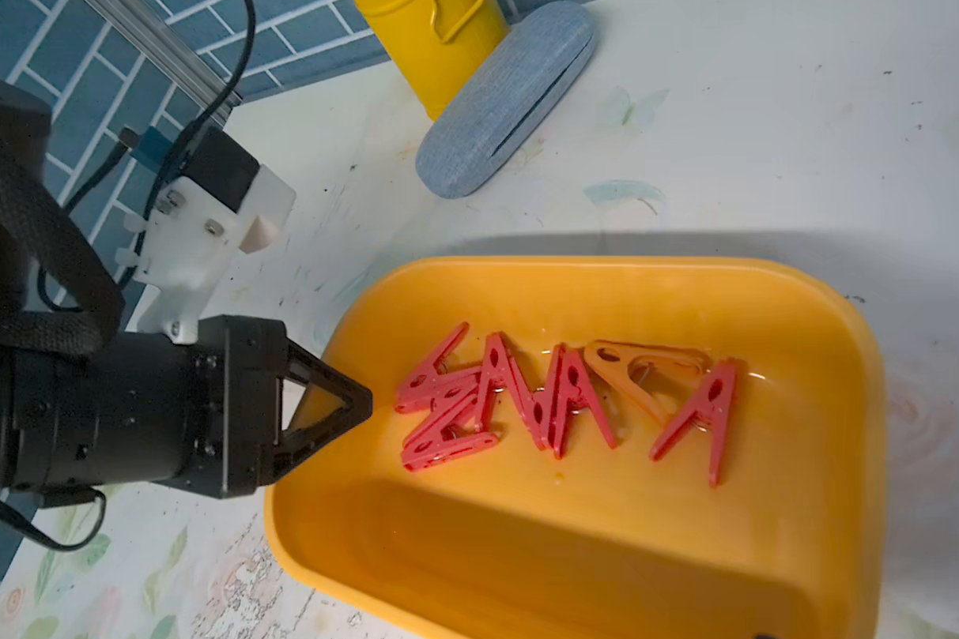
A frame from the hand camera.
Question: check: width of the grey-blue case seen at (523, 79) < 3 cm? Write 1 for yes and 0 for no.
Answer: 0

